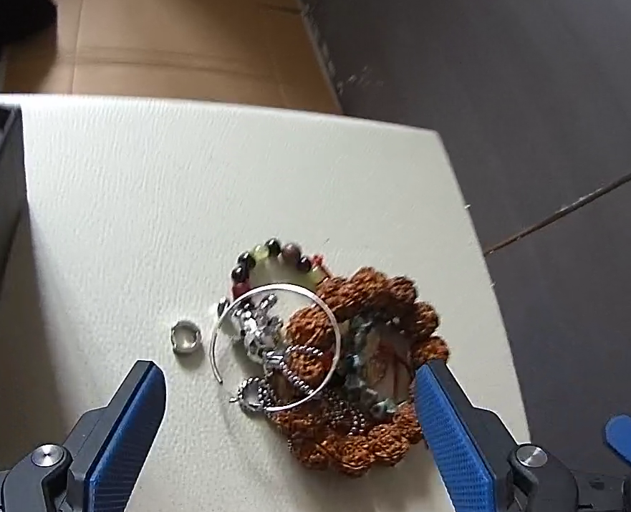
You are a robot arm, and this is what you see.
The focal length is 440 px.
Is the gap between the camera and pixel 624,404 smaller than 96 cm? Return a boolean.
true

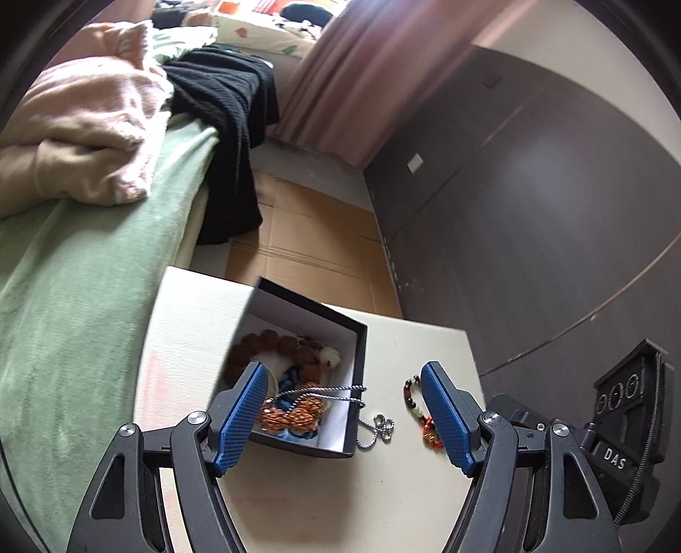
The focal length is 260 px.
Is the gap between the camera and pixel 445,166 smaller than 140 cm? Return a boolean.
true

